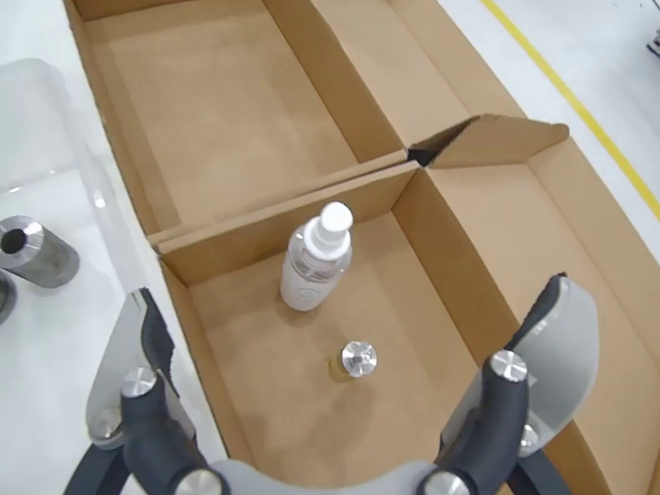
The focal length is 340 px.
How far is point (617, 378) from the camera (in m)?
0.289
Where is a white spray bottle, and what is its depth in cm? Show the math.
Pixel: (315, 260)
Edges: (290, 237), (343, 273)
Size in pixels = √((343 − 290)² + (273 − 237)²) = 64 px
Real size ≈ 3.8 cm
Distance = focal length × real size ÷ size in pixels = 340 × 3.8 ÷ 64 = 20.2 cm
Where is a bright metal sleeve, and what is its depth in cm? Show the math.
Pixel: (32, 251)
Edges: (20, 276), (44, 227)
Size in pixels = √((44 − 20)² + (276 − 227)²) = 55 px
Real size ≈ 3.8 cm
Distance = focal length × real size ÷ size in pixels = 340 × 3.8 ÷ 55 = 23.5 cm
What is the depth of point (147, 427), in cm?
7.3
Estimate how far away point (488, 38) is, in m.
1.539
